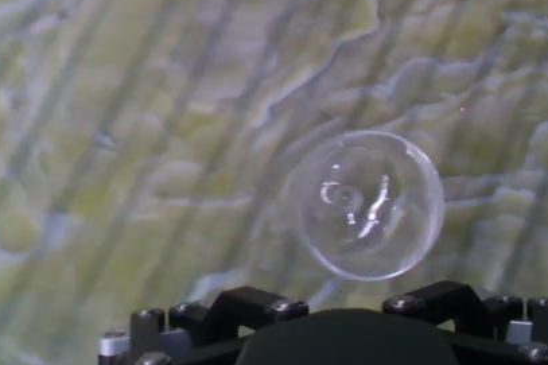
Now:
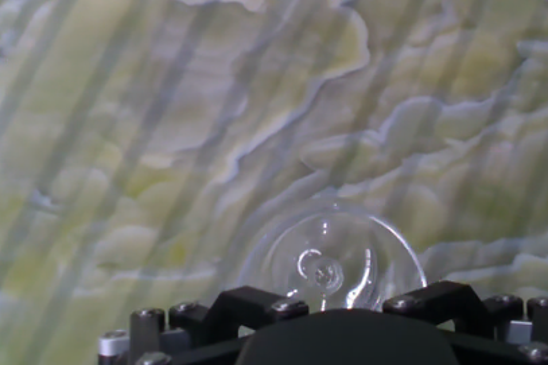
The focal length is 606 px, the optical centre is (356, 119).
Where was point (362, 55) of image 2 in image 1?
[373, 22]
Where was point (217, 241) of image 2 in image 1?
[253, 175]
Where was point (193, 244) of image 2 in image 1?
[233, 177]
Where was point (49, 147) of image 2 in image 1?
[109, 95]
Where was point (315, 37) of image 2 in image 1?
[333, 5]
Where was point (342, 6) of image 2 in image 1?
out of view
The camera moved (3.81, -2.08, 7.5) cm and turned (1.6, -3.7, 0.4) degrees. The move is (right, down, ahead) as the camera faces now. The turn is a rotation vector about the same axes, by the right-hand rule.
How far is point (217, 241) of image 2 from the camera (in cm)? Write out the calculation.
In image 1: (253, 175)
Lens distortion: small
Without the rotation = (253, 175) rotated by (-1.6, 3.7, -0.4) degrees = (293, 192)
Shift in x = 293 - 217 = 76 px
Pixels from centre = 293 - 356 = -63 px
Depth = (focal length × move right - pixels from centre × move ahead) / shift = (606 × 3.81 - (-63) × 7.5) / 76 = (2308.86 - (-472.5)) / 76 = 2781.36 / 76 = 36.6 cm
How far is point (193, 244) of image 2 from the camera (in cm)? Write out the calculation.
In image 1: (233, 177)
Lens distortion: small
Without the rotation = (233, 177) rotated by (-1.6, 3.7, -0.4) degrees = (273, 194)
Shift in x = 273 - 193 = 80 px
Pixels from centre = 273 - 356 = -83 px
Depth = (focal length × move right - pixels from centre × move ahead) / shift = (606 × 3.81 - (-83) × 7.5) / 80 = (2308.86 - (-622.5)) / 80 = 2931.36 / 80 = 36.6 cm
